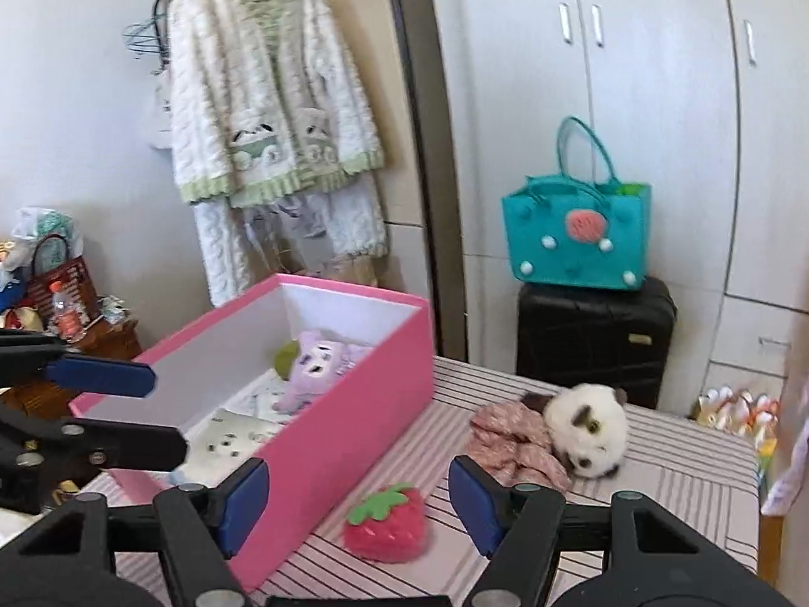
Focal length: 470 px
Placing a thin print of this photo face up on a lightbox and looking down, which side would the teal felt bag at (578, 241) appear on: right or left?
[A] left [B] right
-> [B]
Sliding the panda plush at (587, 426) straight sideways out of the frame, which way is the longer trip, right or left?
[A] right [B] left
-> [B]
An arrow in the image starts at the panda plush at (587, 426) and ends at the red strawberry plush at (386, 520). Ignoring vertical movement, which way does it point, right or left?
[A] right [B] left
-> [B]
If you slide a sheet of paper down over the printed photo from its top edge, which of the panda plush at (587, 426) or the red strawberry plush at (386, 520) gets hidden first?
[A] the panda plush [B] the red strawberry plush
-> [A]
